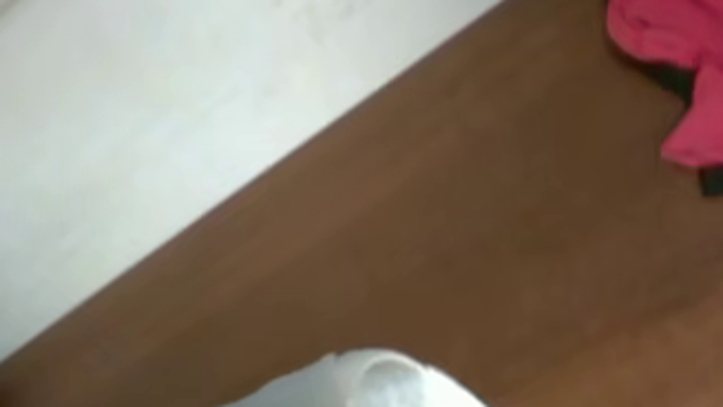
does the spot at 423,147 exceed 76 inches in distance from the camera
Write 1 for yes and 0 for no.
0

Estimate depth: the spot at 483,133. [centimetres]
77.6 centimetres

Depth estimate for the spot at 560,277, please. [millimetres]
652 millimetres

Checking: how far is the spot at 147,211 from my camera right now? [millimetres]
893 millimetres

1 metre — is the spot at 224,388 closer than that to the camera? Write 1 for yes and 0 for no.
1

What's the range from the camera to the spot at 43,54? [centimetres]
70.4 centimetres

